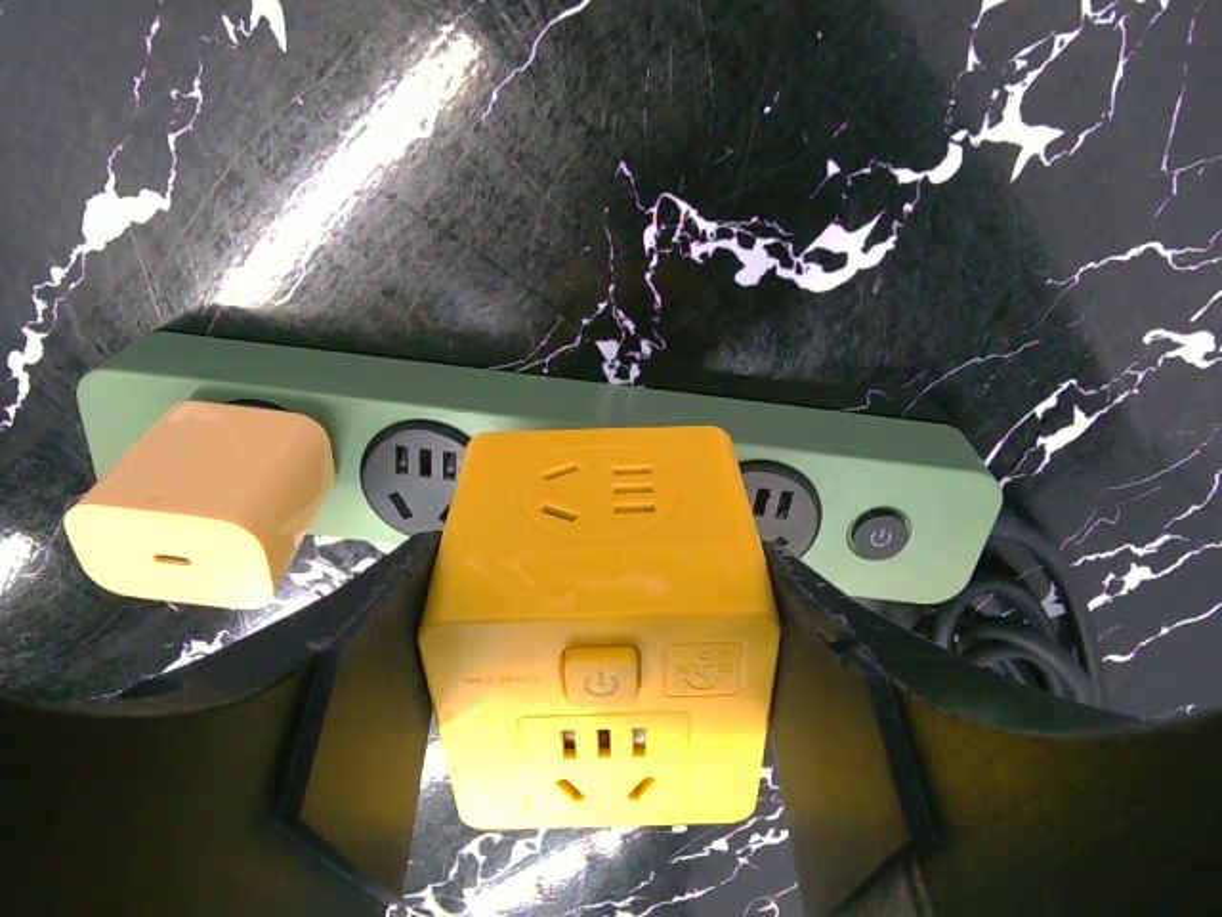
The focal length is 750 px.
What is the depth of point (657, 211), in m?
0.194
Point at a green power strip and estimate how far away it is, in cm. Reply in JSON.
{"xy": [905, 495], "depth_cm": 20.0}
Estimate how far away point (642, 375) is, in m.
0.216
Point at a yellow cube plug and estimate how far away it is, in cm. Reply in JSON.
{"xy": [600, 631], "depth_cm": 11.7}
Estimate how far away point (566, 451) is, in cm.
15.1
